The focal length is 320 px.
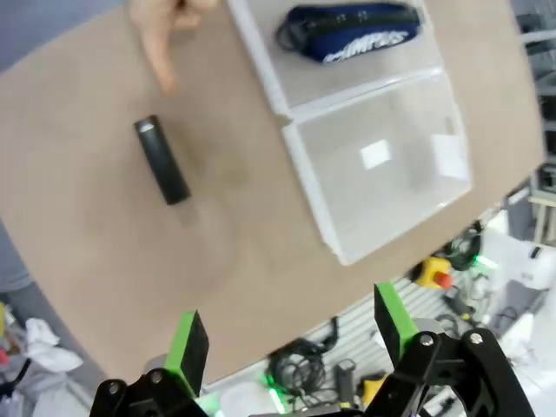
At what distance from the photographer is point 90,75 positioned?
1.110 feet

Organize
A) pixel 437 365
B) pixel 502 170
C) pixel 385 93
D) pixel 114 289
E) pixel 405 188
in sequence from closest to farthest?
1. pixel 437 365
2. pixel 114 289
3. pixel 385 93
4. pixel 405 188
5. pixel 502 170

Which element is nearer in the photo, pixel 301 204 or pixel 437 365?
pixel 437 365

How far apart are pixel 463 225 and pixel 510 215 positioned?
197.8 cm

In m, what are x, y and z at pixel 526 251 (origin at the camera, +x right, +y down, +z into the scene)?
(0.649, 0.100, 0.645)

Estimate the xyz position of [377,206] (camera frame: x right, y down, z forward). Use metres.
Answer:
(0.164, -0.012, 0.515)

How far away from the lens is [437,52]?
16.25 inches

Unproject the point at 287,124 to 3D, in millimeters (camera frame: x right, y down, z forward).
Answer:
(11, -127, 439)

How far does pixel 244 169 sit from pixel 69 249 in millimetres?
280

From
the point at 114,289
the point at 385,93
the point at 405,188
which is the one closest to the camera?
the point at 114,289

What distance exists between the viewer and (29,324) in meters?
1.067

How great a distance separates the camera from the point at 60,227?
0.365 metres

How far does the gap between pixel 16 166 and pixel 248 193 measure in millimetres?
347

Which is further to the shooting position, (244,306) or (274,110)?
(244,306)

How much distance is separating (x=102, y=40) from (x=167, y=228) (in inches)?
11.02

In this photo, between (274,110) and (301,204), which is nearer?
(274,110)

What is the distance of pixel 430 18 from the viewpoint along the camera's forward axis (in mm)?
479

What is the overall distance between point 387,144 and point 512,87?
46.1cm

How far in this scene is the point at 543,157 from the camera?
0.684m

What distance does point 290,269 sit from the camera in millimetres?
490

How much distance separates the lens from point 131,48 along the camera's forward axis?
34.9cm

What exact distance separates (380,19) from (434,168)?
300mm

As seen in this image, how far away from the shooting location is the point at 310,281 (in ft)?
1.662
